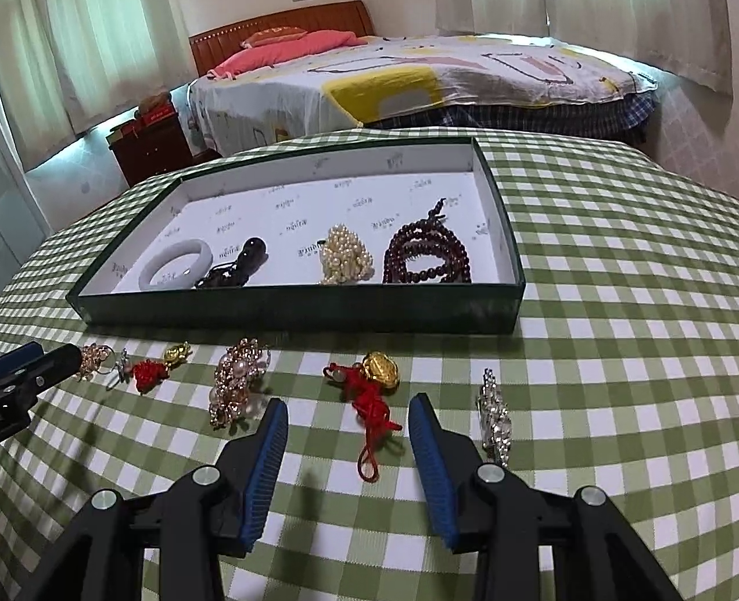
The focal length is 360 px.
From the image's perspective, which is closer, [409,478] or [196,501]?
[196,501]

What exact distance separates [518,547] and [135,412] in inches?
8.10

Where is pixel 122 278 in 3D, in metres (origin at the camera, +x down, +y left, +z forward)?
(-0.024, 0.234, 0.280)

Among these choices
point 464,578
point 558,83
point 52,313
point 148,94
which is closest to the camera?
point 464,578

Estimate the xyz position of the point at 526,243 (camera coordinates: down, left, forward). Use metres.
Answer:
(-0.041, -0.111, 0.232)

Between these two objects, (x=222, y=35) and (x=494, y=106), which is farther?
(x=222, y=35)

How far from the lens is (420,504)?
0.401 ft

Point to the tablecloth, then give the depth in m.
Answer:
(648, 328), 0.163 m

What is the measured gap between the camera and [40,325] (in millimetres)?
258

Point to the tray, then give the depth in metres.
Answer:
(300, 308), 0.183 metres

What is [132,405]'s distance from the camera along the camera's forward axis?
17.3cm

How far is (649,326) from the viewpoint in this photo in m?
0.164

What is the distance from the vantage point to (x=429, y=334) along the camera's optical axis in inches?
7.30

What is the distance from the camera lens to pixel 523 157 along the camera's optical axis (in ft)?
1.079

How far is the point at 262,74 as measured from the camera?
4.516 feet

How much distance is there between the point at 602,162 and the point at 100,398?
20.18 inches

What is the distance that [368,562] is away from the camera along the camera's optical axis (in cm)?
10.7

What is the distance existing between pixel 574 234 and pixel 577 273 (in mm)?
48

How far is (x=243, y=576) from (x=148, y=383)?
0.128m
